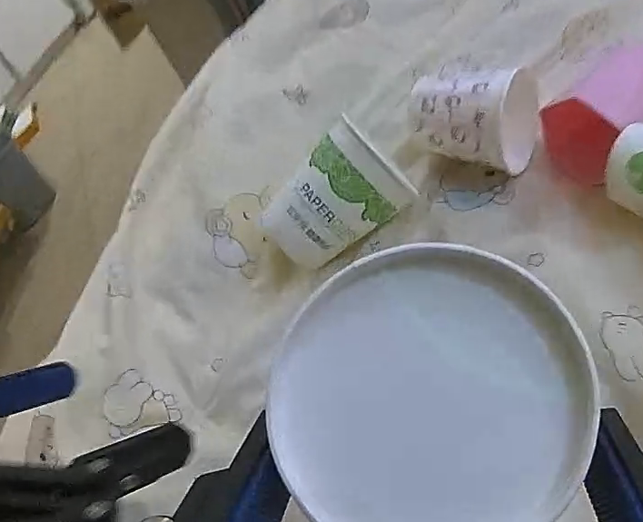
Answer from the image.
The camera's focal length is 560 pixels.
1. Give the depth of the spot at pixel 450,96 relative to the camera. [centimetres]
33.4
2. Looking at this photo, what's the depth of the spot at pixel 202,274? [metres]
0.389
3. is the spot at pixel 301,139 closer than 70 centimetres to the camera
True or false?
True.
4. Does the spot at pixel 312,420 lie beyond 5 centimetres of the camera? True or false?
True.
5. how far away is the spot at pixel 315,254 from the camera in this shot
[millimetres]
346
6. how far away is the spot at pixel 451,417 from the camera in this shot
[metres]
0.093
